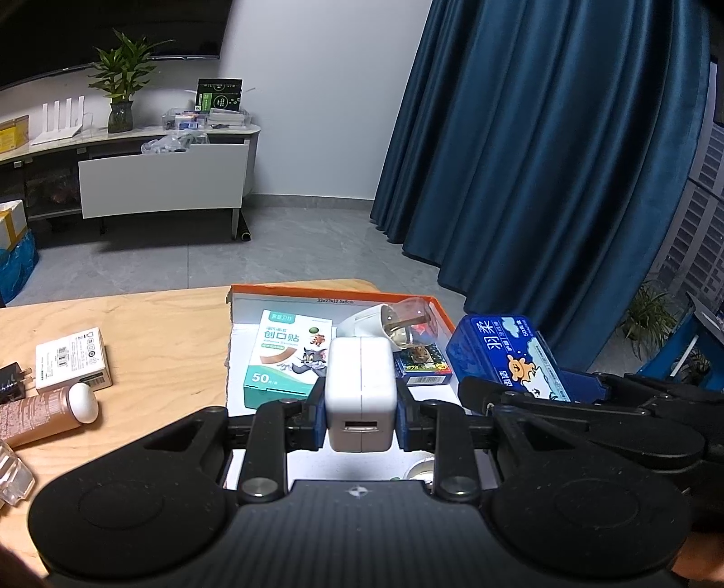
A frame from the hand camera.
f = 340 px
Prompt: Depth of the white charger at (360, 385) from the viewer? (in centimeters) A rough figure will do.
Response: 12 cm

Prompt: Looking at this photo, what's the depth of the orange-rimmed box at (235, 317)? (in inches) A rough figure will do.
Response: 13 in

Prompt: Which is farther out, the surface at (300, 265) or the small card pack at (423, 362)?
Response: the surface at (300, 265)

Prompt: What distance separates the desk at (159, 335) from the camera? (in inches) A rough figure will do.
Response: 12 in

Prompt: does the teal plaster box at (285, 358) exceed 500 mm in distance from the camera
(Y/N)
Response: N

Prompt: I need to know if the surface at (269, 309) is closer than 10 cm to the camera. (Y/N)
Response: N

